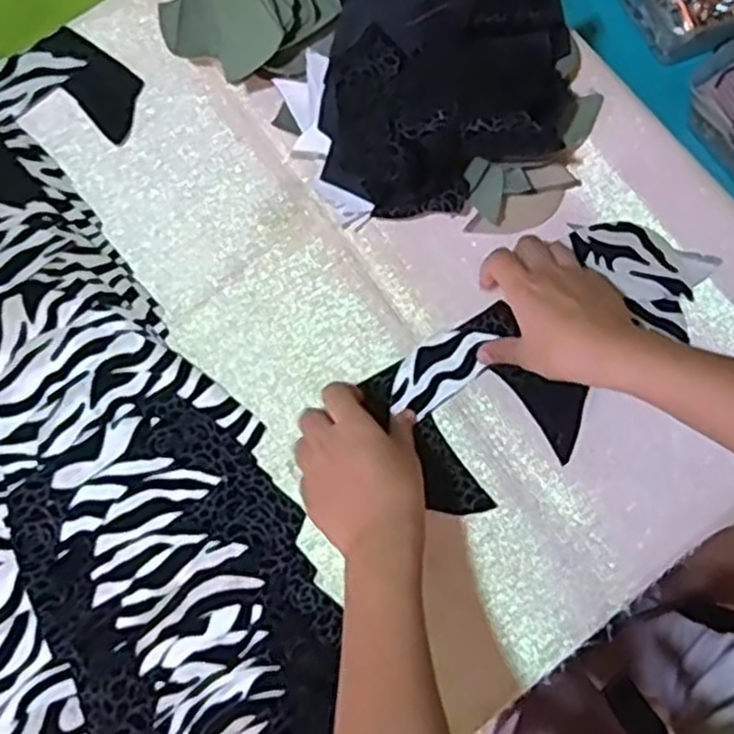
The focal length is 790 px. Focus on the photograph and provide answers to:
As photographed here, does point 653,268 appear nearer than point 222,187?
Yes

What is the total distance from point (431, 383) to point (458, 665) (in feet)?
0.60

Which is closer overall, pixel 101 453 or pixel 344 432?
pixel 344 432

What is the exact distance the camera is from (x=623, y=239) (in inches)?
21.58

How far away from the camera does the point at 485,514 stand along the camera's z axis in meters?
0.54

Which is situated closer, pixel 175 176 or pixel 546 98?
pixel 546 98

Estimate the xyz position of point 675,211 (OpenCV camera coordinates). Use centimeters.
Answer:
(22.4, -11.3, 54.3)

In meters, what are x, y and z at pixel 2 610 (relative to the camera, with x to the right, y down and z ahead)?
(-0.229, 0.152, 0.547)

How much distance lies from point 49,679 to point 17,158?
0.37 m

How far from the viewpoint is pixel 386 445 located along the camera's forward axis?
0.49 m

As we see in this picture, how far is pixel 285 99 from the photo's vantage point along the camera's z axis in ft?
1.95

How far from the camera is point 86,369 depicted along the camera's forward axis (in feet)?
1.89

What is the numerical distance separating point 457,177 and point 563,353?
16.3 cm

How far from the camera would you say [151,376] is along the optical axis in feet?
1.89

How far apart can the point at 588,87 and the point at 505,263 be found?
0.558ft

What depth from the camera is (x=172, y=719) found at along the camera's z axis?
0.52 meters

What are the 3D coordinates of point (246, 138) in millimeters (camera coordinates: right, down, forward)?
(-93, -180, 610)

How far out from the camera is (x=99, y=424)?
56.9cm

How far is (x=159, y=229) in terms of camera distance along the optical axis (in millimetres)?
604

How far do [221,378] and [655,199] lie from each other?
34.0cm

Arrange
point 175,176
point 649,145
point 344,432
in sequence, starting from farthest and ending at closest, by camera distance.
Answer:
point 175,176 → point 649,145 → point 344,432

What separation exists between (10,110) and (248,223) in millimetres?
215

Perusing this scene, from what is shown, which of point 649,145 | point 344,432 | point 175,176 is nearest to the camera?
point 344,432
